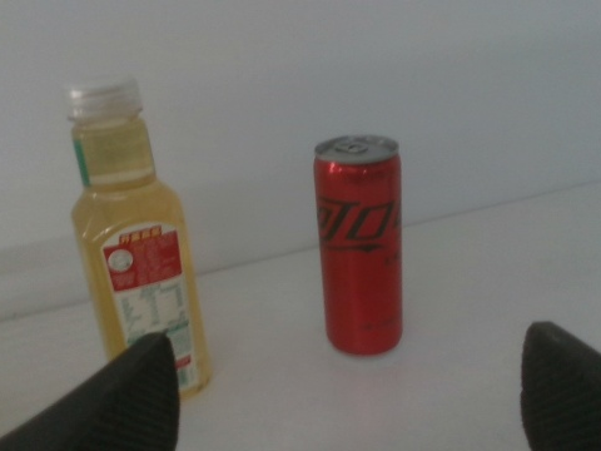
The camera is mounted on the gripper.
Q: How far past the fingertips, in the pointing direction, is the can at 358,244?
A: Roughly 9.1 inches.
Q: What lateral correction lines the TCP up with the juice bottle at 133,238?
A: 4.4 inches left.
Q: Does the can at 358,244 lie on the left-hand or right-hand side of the gripper?
A: Right.
Q: if the hand moves 10 inches straight ahead, does it still fall short of the juice bottle at 133,238
(Y/N)
A: N.
